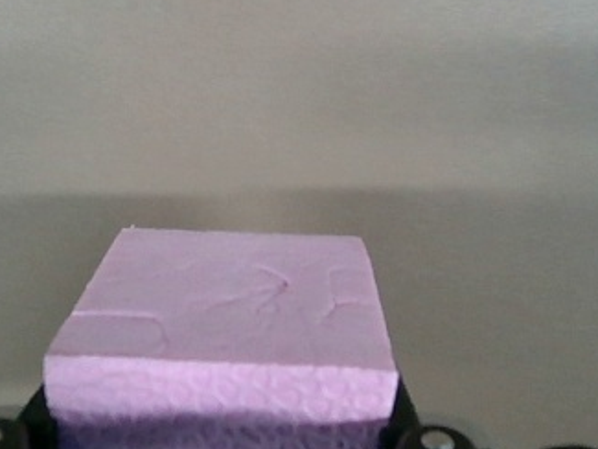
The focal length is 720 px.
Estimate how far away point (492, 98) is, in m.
0.264
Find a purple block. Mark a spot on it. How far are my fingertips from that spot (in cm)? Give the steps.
Where the fingertips would meet: pixel (231, 395), depth ≈ 16.4 cm
Purple block: pixel (223, 374), depth ≈ 11.7 cm
Ahead = object depth − fingertip depth = 11.7 − 16.4 = -4.7 cm
Right of the fingertips ≈ 0.2 cm
Down from the fingertips ≈ -2.1 cm
Straight-line distance = √(ahead² + right² + down²) = √((-4.7)² + 0.2² + (-2.1)²) = 5.2 cm
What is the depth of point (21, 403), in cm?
27.3
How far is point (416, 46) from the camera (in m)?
0.260
